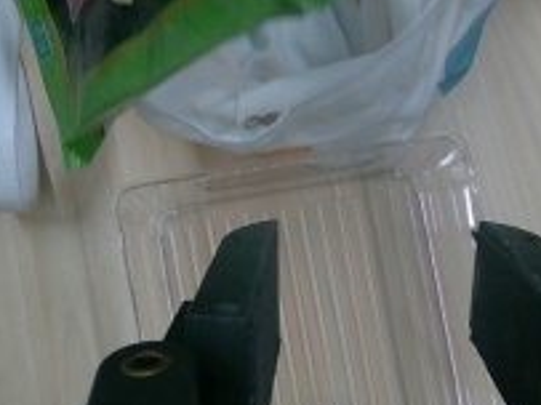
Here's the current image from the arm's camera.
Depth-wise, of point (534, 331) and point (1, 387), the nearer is point (534, 331).
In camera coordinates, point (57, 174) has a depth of 33.0 centimeters.
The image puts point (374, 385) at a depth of 31.3 centimeters.
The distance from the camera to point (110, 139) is 33.2 centimeters.
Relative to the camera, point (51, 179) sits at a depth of 33.0 centimeters.
